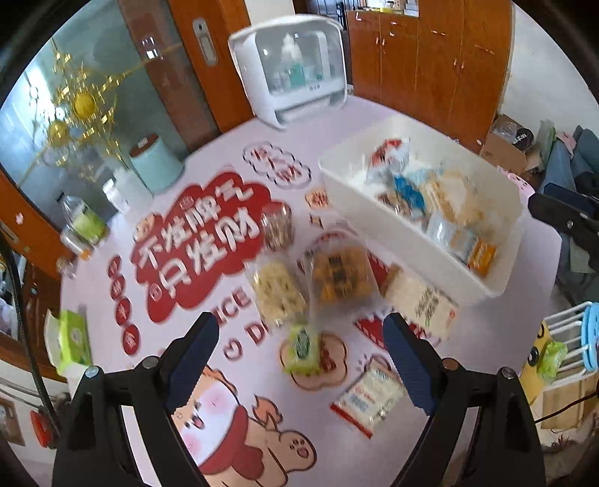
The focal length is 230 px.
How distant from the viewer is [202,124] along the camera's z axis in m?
0.561

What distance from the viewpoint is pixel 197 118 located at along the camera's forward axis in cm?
53.7

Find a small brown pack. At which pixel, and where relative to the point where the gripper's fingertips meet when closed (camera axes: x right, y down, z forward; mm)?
(276, 227), offset (-33, -75, 217)

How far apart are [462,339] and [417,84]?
6.301 feet

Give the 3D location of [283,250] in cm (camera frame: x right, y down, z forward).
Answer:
(-2.1, -0.5, 34.3)

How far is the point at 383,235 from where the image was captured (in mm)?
311

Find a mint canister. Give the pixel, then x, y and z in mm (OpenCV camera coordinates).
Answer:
[155, 160], at (-332, -218, 431)

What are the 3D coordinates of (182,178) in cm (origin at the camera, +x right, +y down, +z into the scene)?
(-29.4, -19.1, 51.1)

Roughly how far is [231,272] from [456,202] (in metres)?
0.375

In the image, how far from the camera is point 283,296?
0.291 m

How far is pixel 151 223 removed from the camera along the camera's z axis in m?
0.450

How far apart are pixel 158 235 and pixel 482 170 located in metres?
0.649

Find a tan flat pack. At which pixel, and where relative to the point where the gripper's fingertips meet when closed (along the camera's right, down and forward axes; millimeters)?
[423,299], offset (167, 25, 140)

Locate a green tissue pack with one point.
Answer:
(72, 336)

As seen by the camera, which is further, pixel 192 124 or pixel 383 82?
pixel 383 82

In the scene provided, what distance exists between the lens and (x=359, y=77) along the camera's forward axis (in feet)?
5.409

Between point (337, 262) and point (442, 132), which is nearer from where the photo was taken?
point (337, 262)

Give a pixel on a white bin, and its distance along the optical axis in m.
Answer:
(407, 239), 0.270 m

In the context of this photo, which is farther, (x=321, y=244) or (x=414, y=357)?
(x=321, y=244)

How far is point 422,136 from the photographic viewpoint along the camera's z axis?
0.361 metres

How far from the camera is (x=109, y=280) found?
39.1 cm

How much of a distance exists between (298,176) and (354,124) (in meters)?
0.239
